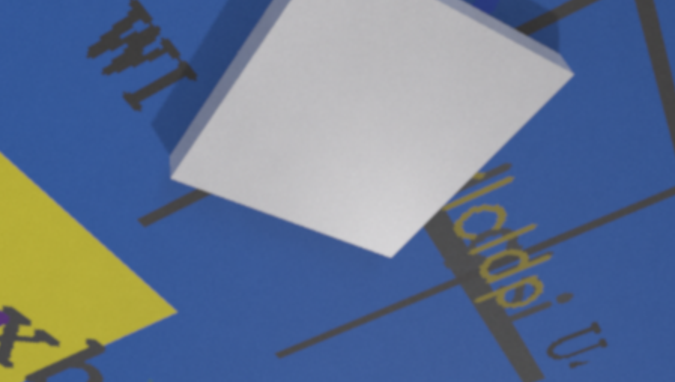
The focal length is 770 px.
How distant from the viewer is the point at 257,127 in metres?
0.158

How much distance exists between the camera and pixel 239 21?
0.149 meters

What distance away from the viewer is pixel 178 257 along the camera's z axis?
7.55 inches

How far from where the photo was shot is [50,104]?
0.503 feet

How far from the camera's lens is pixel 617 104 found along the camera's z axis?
7.20 inches

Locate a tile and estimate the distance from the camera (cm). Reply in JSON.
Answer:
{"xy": [363, 100], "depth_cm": 15.9}

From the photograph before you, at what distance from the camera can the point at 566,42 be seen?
16.8cm

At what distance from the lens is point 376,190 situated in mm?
177

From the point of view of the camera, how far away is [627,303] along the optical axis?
0.238 meters
